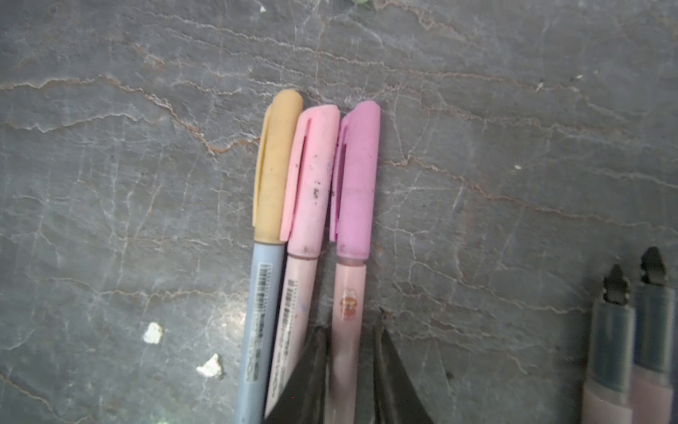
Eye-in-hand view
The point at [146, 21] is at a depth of 11.8 centimeters.
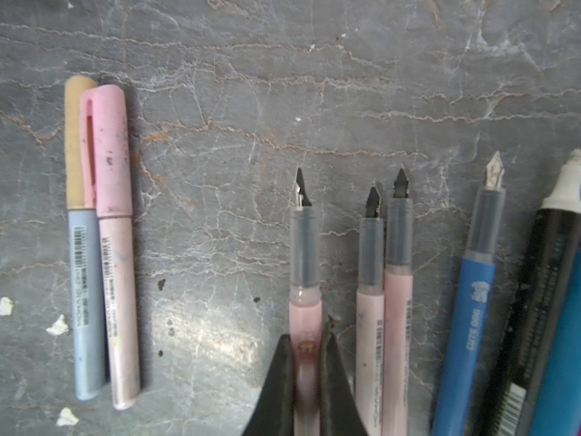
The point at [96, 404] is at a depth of 12.6 centimeters.
